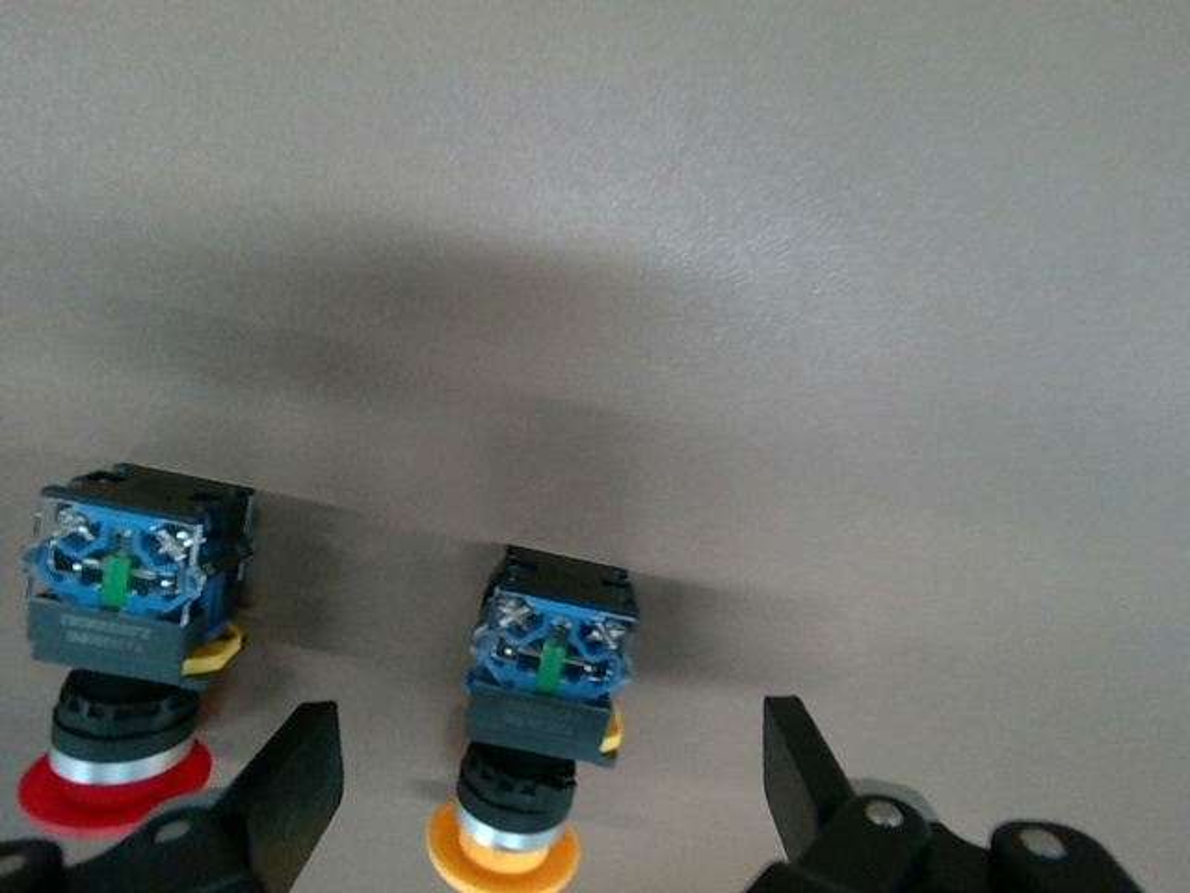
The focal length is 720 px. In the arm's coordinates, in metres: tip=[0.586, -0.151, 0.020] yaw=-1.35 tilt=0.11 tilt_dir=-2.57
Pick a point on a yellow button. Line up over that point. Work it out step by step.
Yellow button: at (540, 717)
Where the gripper would land: (552, 700)
Error right in the image ≈ -0.003 m
Error up in the image ≈ -0.003 m
Image right, in the arm's axes = (cos(yaw), sin(yaw)) = (cos(-1.35), sin(-1.35)) = (0.219, -0.976)
Image up, in the arm's axes = (-sin(yaw), cos(yaw)) = (0.976, 0.219)
Move = error right × image right + error up × image up = -0.003 × (0.219, -0.976) + (-0.003) × (0.976, 0.219) = (-0.004, 0.002) m
Goal = tip + move = (0.586, -0.151) + (-0.004, 0.002) = (0.582, -0.149) m
Distance to move = √((-0.004)² + 0.002²) = 0.004 m
Already lined up (within 0.02 m)? 0.004 < 0.02, so yes
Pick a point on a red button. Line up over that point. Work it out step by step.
Red button: at (112, 717)
Where the gripper would land: (552, 700)
Error right in the image ≈ -0.100 m
Error up in the image ≈ 0.000 m
Image right, in the arm's axes = (cos(yaw), sin(yaw)) = (cos(-1.35), sin(-1.35)) = (0.219, -0.976)
Image up, in the arm's axes = (-sin(yaw), cos(yaw)) = (0.976, 0.219)
Move = error right × image right + error up × image up = -0.100 × (0.219, -0.976) + 0.000 × (0.976, 0.219) = (-0.022, 0.098) m
Goal = tip + move = (0.586, -0.151) + (-0.022, 0.098) = (0.564, -0.053) m
Distance to move = √((-0.022)² + 0.098²) = 0.100 m
Already lined up (within 0.02 m)? 0.100 ≥ 0.02, so no
